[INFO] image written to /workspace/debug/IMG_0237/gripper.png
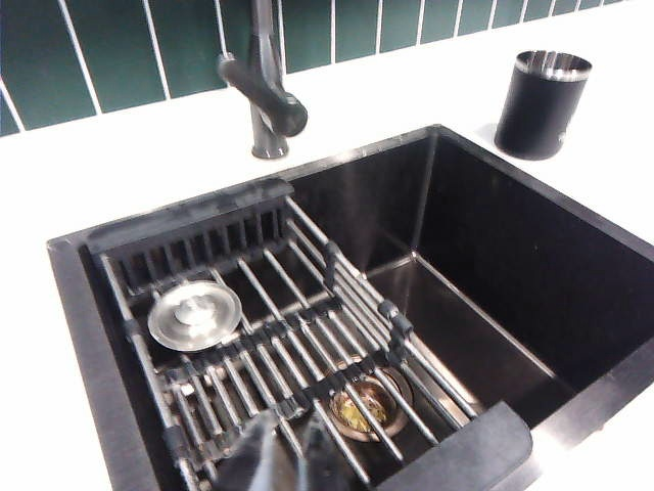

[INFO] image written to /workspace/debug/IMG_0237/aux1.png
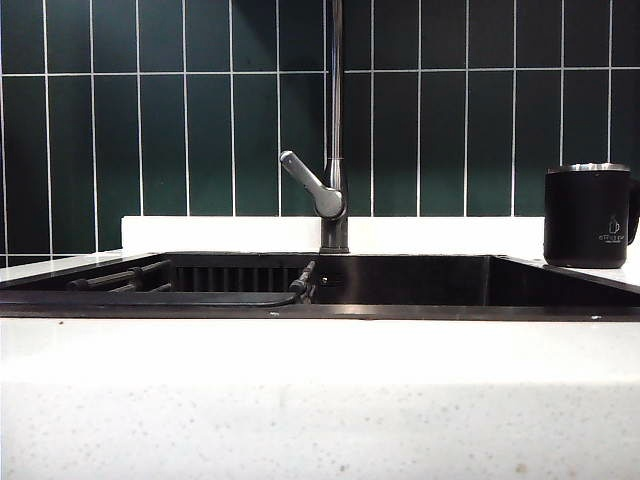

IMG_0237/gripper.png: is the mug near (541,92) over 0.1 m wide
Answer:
no
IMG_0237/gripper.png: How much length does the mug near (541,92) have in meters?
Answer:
Around 0.133 m long.
